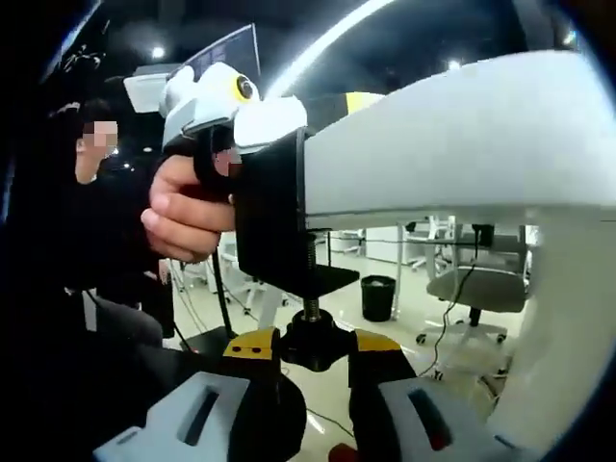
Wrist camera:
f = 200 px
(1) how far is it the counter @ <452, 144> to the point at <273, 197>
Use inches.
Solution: 2.2 in
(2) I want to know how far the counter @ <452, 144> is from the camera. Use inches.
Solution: 0.9 in
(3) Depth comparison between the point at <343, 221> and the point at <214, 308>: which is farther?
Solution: The point at <214, 308>
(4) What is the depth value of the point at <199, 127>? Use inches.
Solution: 3.4 in
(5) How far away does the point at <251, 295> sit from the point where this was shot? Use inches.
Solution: 60.4 in
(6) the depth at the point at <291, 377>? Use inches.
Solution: 30.1 in
